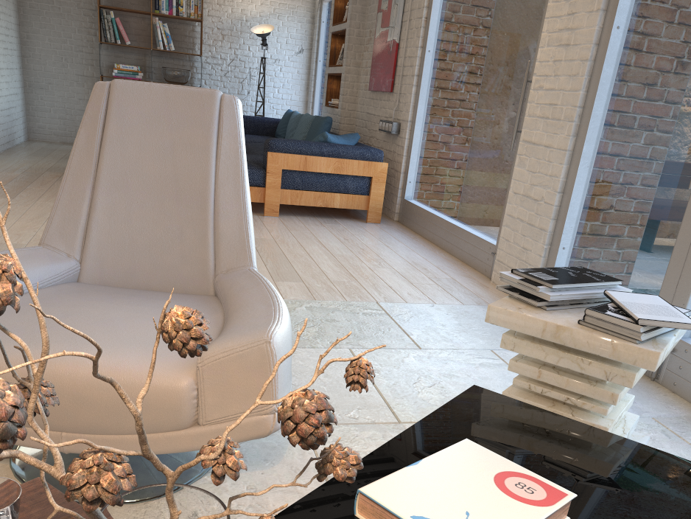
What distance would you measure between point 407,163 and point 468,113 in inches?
42.5

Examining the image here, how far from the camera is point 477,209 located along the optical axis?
4818 mm

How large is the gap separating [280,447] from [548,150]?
2605 mm

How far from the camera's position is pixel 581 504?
119 cm

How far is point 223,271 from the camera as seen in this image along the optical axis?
1994 mm

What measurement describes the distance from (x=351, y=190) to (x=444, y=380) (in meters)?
3.47

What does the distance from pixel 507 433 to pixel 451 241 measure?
3.66 metres

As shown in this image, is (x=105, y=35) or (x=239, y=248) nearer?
(x=239, y=248)

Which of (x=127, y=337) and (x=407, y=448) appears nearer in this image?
(x=407, y=448)

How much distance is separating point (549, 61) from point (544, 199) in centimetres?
77

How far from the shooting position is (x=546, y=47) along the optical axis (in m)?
3.94

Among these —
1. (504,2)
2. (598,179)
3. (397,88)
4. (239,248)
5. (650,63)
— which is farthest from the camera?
(397,88)

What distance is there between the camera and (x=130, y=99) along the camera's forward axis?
6.83 ft

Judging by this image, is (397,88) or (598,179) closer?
(598,179)

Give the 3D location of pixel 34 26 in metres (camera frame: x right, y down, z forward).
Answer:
(-4.10, -3.01, 9.15)

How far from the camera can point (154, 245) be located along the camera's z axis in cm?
202

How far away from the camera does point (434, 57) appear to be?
581cm

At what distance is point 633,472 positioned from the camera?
1.34 meters

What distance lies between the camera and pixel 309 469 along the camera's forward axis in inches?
71.9

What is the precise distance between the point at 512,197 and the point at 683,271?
1.49 meters

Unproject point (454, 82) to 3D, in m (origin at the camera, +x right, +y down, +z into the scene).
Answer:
(0.86, -1.36, 5.37)

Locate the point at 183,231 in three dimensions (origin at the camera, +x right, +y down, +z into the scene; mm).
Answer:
(-500, -82, 2021)

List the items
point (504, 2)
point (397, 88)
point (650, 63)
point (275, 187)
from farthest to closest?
point (397, 88)
point (275, 187)
point (504, 2)
point (650, 63)
